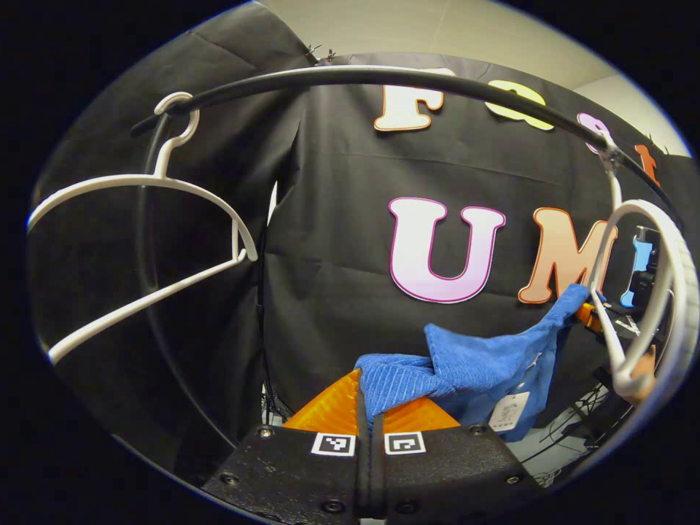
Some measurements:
what's the real distance the spot at (543,178) to the spot at (543,232)
[centimeters] Just the number.
Answer:
17.0
what's the real distance the spot at (378,340) to the spot at (407,166)
[centimeters] Just the number.
Answer:
54.0
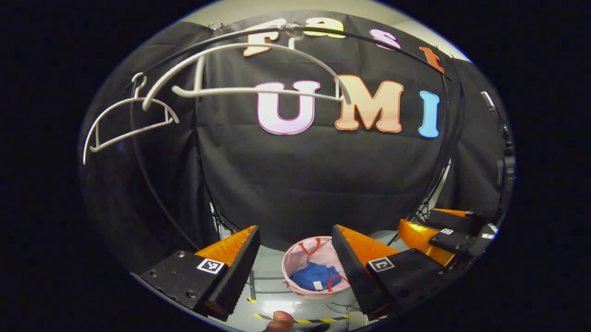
what's the real distance the spot at (276,233) to the spot at (213,121)
[centimeters] Just the number.
Answer:
87.8
what's the real distance the spot at (282,193) to the spot at (321,169)
[centimeters] Just the number.
Answer:
25.3
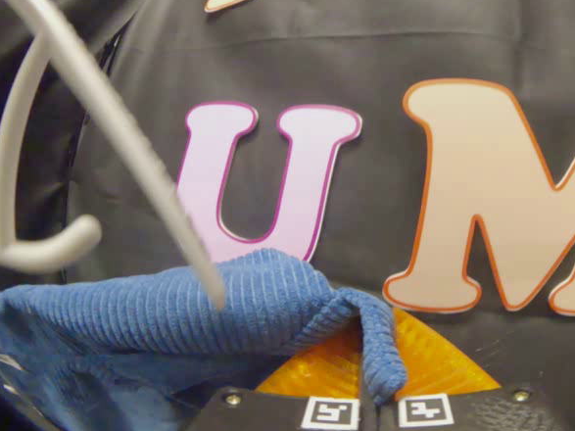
what's the real distance the spot at (380,392) to the spot at (444,386)
[centimeters] Just the number.
Answer:
2.0
what's the real distance the spot at (206,32) to the spot at (443,16)
[centimeters] Just the number.
Answer:
45.8
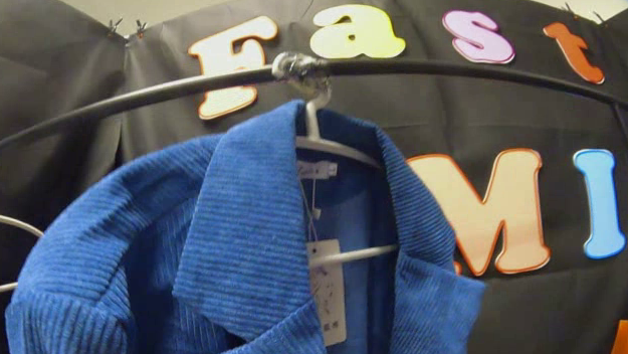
what's the real distance the spot at (133,243) to the spot at (437,84)
[centimeters] Just the number.
Answer:
70.5
what's the real distance the spot at (468,49) to the spot at (53,248)
[centimeters] Just the number.
Answer:
85.8
